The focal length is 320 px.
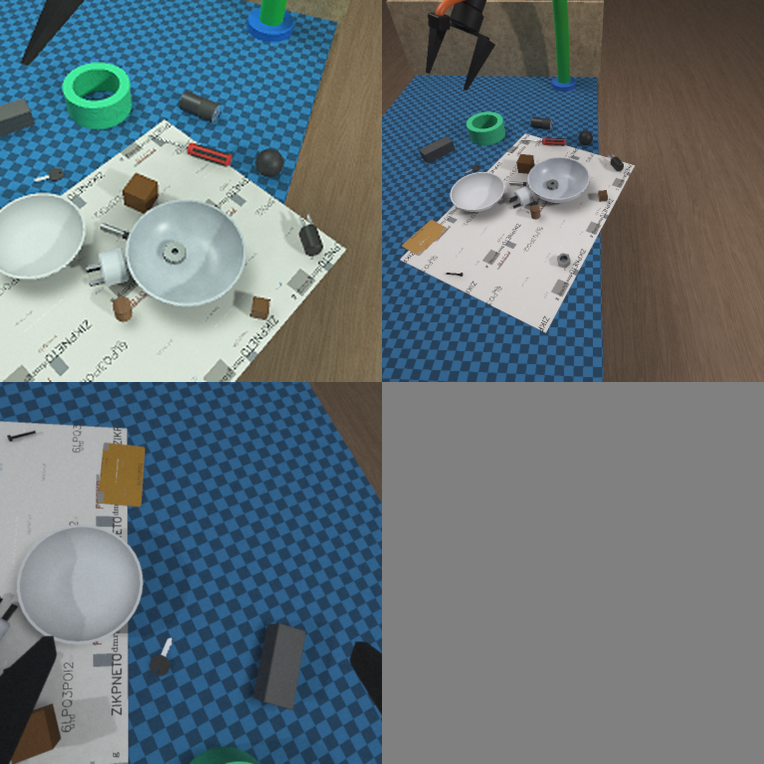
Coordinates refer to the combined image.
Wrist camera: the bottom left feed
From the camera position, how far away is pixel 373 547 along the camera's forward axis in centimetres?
44.6

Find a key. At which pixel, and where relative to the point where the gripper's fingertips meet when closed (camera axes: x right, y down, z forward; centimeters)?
(161, 661), offset (-3.8, 7.5, 24.8)

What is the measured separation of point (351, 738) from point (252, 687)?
0.130m

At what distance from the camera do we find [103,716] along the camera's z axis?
33.4cm

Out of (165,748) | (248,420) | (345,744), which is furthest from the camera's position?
(248,420)

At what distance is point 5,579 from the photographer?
1.134 ft

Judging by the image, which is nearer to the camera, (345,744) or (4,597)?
(4,597)

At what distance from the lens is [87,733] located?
0.327 m

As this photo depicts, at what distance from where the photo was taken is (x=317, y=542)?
432 mm

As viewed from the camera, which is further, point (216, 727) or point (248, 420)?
point (248, 420)

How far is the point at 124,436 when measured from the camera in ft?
1.359

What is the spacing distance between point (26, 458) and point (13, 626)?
0.206m

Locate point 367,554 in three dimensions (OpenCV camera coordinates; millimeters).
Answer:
(239, -25, 442)

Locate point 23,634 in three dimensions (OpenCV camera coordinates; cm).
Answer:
(-18.4, 6.8, 33.7)

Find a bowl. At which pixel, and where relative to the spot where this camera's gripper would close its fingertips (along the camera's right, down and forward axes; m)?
(79, 584), offset (-0.132, -0.012, 0.249)

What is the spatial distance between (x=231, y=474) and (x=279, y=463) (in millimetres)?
74

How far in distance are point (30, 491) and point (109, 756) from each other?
31.4 centimetres

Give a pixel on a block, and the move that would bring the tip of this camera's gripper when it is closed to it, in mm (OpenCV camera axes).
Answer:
(279, 665), offset (92, 76, 243)

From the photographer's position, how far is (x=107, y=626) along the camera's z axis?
338 mm

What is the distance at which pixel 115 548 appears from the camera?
358 millimetres

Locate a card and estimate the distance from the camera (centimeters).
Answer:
(121, 475), 40.0 centimeters

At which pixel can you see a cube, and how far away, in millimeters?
(38, 734), 287 millimeters
